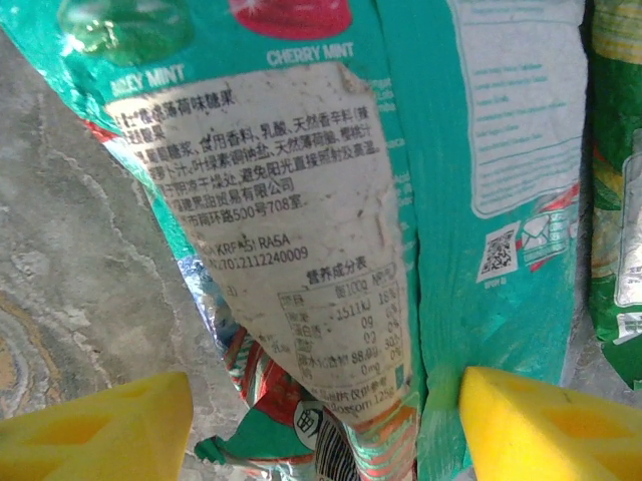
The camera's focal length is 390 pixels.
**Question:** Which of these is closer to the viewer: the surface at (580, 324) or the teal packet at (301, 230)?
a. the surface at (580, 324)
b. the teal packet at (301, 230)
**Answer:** b

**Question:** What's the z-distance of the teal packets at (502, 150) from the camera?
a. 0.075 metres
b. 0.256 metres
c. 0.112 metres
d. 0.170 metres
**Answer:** a

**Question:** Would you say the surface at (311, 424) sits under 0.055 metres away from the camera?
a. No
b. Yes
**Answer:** a

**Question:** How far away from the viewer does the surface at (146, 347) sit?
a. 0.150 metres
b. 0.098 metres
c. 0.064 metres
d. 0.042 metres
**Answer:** b

